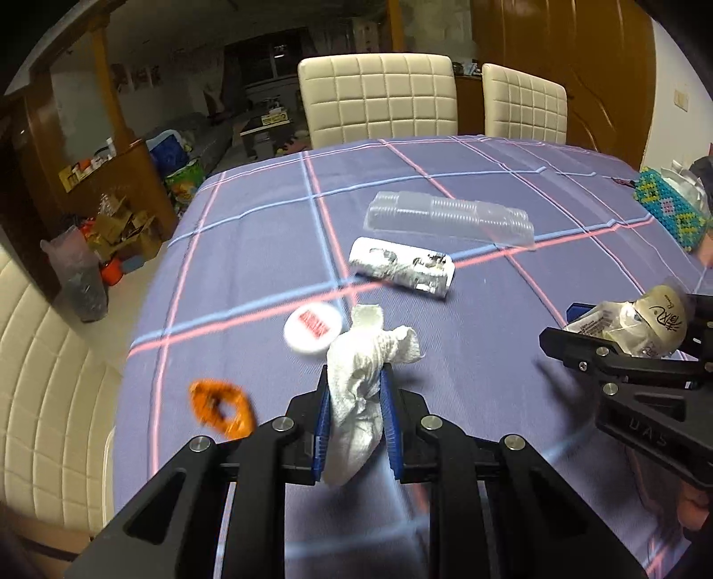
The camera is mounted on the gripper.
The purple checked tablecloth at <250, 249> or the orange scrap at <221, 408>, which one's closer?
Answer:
orange scrap
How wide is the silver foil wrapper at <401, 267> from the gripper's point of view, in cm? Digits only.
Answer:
3.1
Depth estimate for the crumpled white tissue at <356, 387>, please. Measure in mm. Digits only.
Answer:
106
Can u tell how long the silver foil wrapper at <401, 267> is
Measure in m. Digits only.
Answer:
0.078
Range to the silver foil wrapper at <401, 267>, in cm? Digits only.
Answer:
18.8
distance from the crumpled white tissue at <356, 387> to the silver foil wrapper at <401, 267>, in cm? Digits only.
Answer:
10.6
